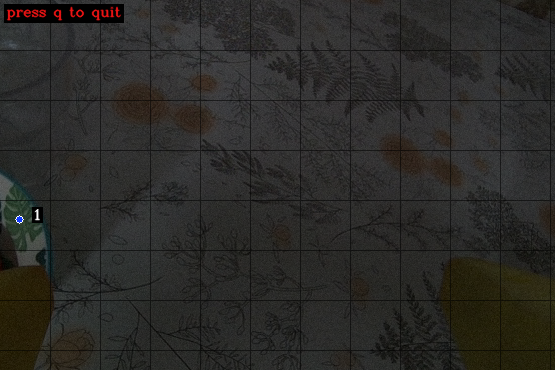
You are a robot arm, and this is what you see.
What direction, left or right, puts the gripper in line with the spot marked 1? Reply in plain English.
Left, that's it.

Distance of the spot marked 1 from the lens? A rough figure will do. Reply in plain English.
The spot marked 1 sits about 7 inches away.

